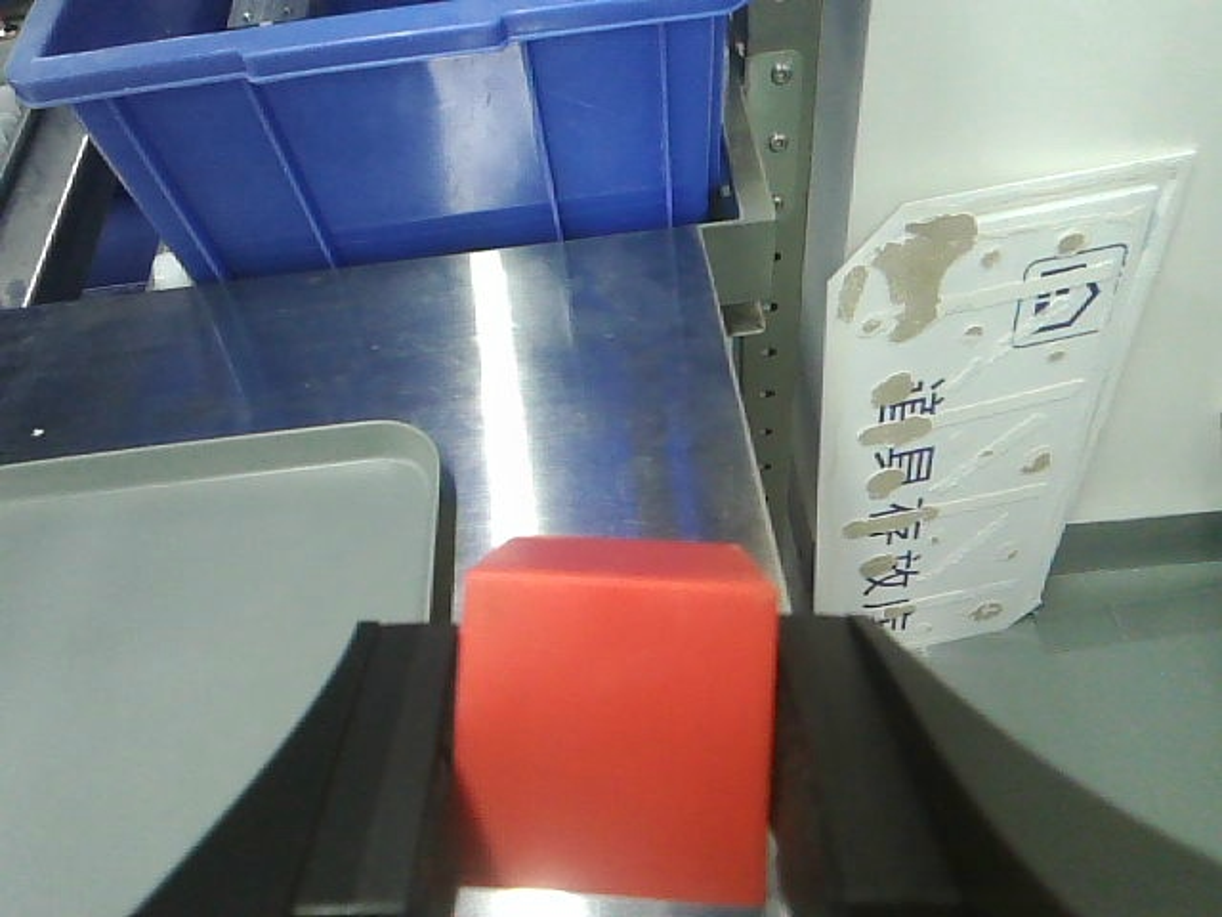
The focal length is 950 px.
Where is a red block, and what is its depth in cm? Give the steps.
Position in the image: (617, 660)
Edge pixels: (458, 711), (772, 726)
Apparent size = √((772 − 458)² + (726 − 711)²) = 314 px
Physical size ≈ 3.2 cm
Depth = focal length × physical size / apparent size = 950 × 3.2 / 314 = 9.7 cm
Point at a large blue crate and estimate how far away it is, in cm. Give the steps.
Position in the image: (371, 132)
Edge pixels: (94, 140), (718, 140)
Apparent size = 718 − 94 = 624 px
Physical size ≈ 31.4 cm
Depth = focal length × physical size / apparent size = 950 × 31.4 / 624 = 47.8 cm
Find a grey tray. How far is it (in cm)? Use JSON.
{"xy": [188, 583], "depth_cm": 38.9}
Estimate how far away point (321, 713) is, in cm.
9.4
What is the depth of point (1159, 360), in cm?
94.4
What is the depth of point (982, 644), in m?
1.186
